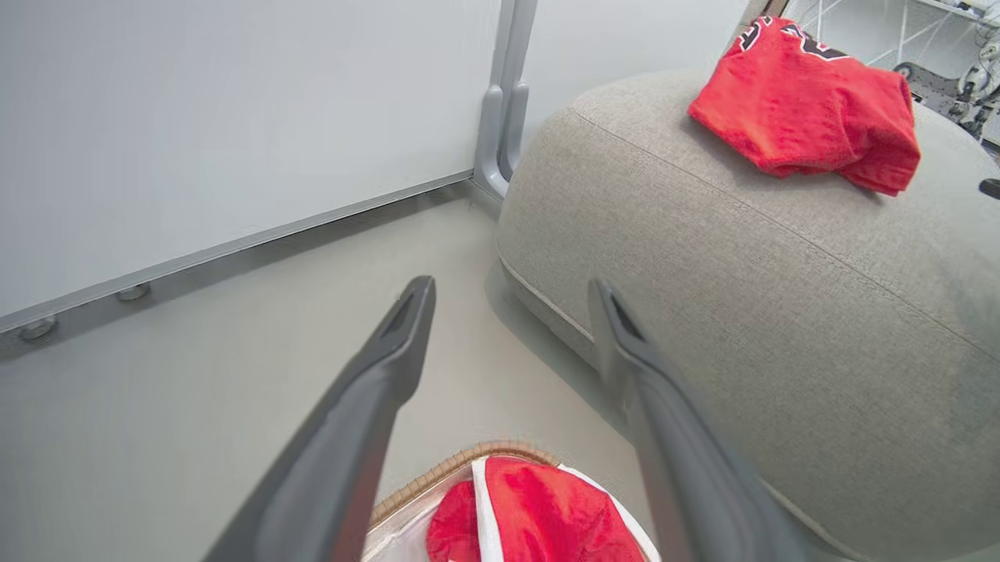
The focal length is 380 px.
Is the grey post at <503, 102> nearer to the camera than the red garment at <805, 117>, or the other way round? The red garment
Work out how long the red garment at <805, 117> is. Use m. 0.178 meters
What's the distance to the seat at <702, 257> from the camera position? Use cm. 32.6 centimeters
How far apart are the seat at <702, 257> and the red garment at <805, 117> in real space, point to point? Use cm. 13.4 centimeters
